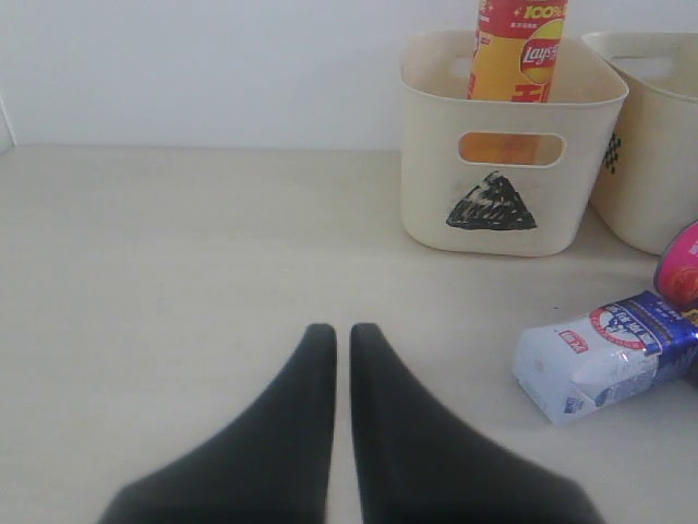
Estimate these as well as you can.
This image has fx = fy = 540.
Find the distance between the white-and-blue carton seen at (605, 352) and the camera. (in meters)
0.321 m
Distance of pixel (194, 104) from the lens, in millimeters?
669 mm
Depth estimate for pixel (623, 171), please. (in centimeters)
48.6 cm
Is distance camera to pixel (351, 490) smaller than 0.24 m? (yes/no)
no
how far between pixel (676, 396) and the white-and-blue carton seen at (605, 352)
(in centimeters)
8.2 cm
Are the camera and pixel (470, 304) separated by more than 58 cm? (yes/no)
no
